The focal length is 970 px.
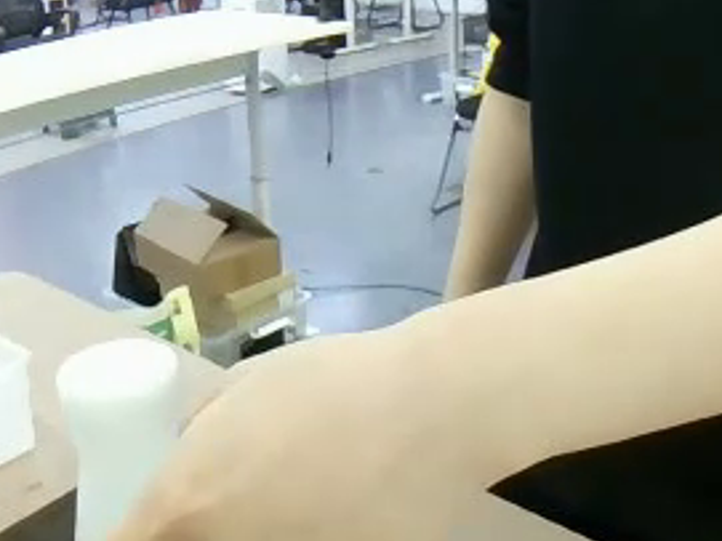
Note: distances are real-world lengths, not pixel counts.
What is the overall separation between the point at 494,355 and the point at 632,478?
1.123 ft

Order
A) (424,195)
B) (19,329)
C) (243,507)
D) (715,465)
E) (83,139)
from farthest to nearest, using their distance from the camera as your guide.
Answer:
(83,139) > (424,195) > (19,329) > (715,465) > (243,507)

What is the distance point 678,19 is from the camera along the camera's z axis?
457 millimetres

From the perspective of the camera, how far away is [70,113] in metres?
1.859

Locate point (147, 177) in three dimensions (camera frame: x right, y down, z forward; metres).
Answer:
(-0.921, -0.418, 4.128)

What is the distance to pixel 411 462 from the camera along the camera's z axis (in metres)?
0.262

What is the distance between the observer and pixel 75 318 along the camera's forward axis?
2.782 ft

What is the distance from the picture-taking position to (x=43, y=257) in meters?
3.402

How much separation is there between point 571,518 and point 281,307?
1936mm

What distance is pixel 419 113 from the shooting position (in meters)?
4.845

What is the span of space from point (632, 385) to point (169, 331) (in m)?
1.903

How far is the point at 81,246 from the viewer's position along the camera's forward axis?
3.457 metres

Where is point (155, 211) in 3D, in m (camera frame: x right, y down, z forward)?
(-0.568, -0.171, 2.653)

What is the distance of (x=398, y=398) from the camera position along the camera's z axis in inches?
10.34

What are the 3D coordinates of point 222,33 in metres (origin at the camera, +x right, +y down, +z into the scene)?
(-0.335, -0.579, 2.288)

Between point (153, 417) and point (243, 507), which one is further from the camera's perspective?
point (153, 417)

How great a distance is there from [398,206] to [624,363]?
3.353 meters

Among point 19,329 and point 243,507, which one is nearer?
point 243,507

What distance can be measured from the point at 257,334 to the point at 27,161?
259.6 centimetres

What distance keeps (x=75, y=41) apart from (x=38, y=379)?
6.136ft

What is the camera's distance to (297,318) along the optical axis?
262.9 centimetres

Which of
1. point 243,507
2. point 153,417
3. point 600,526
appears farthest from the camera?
point 600,526

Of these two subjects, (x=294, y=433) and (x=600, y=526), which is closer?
(x=294, y=433)
